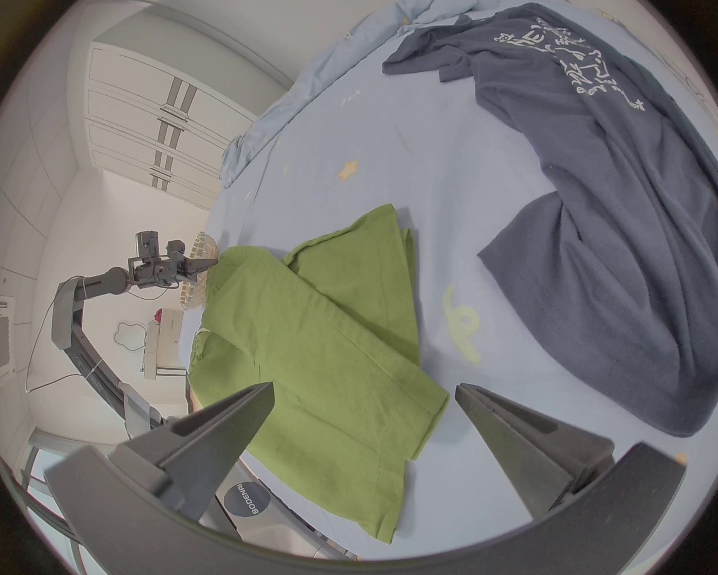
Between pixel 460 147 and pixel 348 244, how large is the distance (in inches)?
5.46

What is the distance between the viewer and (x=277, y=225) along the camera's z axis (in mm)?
318

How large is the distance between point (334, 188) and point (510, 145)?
201 millimetres

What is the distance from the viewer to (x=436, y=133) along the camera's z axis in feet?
0.55

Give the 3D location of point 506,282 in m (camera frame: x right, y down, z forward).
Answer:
(0.088, -0.003, 0.103)

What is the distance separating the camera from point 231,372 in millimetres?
293

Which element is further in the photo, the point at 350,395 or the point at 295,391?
the point at 295,391

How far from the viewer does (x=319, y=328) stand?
0.17 m

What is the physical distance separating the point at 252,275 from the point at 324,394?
0.20 metres

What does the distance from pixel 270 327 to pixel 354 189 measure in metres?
0.19

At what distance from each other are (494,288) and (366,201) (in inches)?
5.88

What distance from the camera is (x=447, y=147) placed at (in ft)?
0.51

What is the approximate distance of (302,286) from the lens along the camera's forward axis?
0.634 ft

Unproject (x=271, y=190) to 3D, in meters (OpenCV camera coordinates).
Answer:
(-0.192, -0.212, 0.394)

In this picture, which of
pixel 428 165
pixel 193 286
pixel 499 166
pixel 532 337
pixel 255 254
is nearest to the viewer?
pixel 532 337

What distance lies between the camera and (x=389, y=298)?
0.484 feet

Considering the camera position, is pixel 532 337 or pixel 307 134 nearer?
pixel 532 337

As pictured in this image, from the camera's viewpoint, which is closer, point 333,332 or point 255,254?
point 333,332

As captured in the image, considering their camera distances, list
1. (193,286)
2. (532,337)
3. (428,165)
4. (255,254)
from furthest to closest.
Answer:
(193,286)
(255,254)
(428,165)
(532,337)

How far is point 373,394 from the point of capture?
0.12 meters

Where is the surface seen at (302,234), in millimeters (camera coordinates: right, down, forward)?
(-76, -71, 260)

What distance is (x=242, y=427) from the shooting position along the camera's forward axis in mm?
60

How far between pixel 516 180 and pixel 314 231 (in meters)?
0.22
